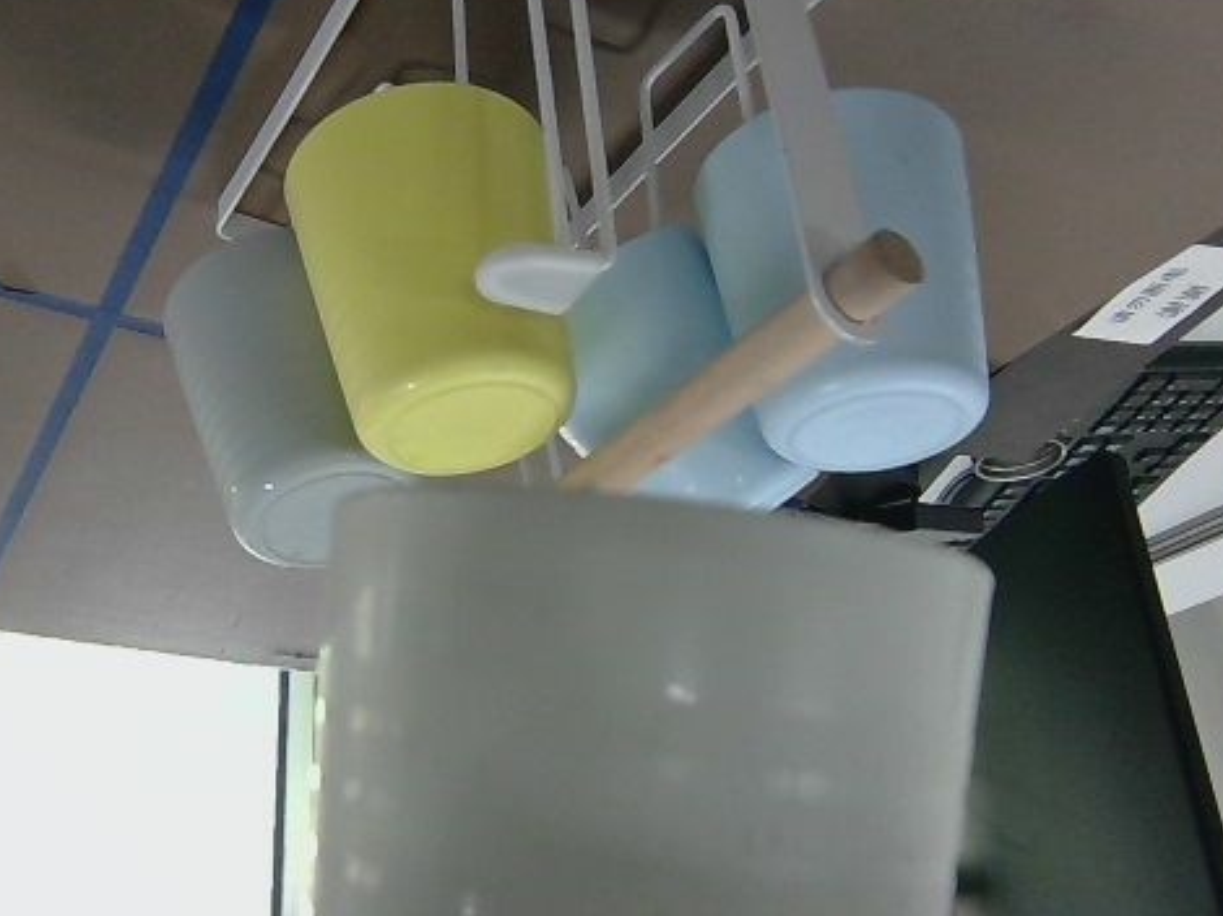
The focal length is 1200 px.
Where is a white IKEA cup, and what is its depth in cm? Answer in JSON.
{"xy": [646, 742], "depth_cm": 10.6}
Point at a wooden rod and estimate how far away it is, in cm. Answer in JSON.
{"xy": [878, 269], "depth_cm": 23.1}
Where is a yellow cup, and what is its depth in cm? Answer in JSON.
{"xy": [422, 178], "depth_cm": 29.6}
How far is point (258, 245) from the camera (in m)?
0.358
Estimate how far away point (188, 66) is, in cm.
40.5
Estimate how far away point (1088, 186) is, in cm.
47.9
